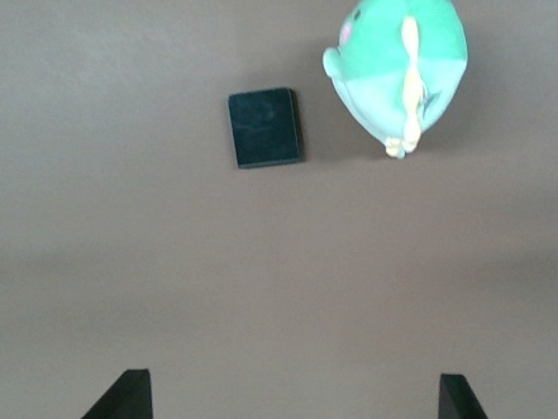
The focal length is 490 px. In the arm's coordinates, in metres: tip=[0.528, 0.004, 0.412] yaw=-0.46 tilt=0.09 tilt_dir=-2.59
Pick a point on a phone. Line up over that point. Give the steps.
Phone: pixel (265, 128)
Going straight down, the gripper lands at: (335, 191)
Error right in the picture ≈ -0.077 m
Error up in the picture ≈ 0.074 m
Picture right, in the arm's axes = (cos(yaw), sin(yaw)) = (cos(-0.46), sin(-0.46)) = (0.896, -0.444)
Picture up, in the arm's axes = (-sin(yaw), cos(yaw)) = (0.444, 0.896)
Move = error right × picture right + error up × picture up = -0.077 × (0.896, -0.444) + 0.074 × (0.444, 0.896) = (-0.036, 0.100) m
New position = tip + move = (0.528, 0.004) + (-0.036, 0.100) = (0.492, 0.104) m
Length of the move = √((-0.036)² + 0.100²) = 0.106 m
Lined up before the move (within 0.02 m)? 0.106 ≥ 0.02, so no
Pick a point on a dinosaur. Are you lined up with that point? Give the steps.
Dinosaur: pixel (403, 53)
Going straight down, the gripper lands at: (335, 191)
Error right in the picture ≈ 0.057 m
Error up in the picture ≈ 0.132 m
Picture right, in the arm's axes = (cos(yaw), sin(yaw)) = (cos(-0.46), sin(-0.46)) = (0.896, -0.444)
Picture up, in the arm's axes = (-sin(yaw), cos(yaw)) = (0.444, 0.896)
Move = error right × picture right + error up × picture up = 0.057 × (0.896, -0.444) + 0.132 × (0.444, 0.896) = (0.110, 0.093) m
New position = tip + move = (0.528, 0.004) + (0.110, 0.093) = (0.638, 0.097) m
Length of the move = √(0.110² + 0.093²) = 0.144 m
Lined up (within 0.02 m)? 0.144 ≥ 0.02, so no
